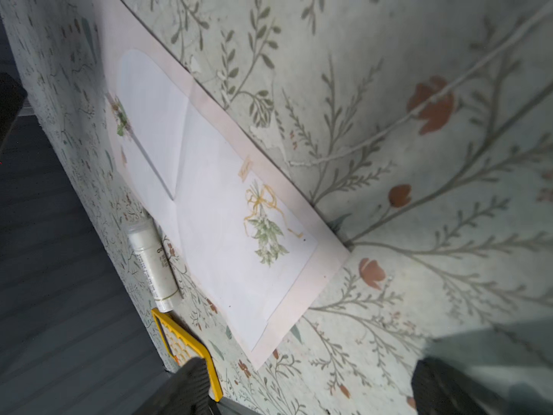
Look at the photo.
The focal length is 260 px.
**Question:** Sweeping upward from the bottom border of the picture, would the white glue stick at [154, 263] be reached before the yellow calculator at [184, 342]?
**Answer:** no

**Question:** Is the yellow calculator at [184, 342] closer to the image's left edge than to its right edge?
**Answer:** yes

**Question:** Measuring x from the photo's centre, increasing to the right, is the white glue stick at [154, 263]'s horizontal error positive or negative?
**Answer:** negative

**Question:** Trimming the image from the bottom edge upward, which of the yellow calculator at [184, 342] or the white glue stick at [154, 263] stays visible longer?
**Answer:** the white glue stick

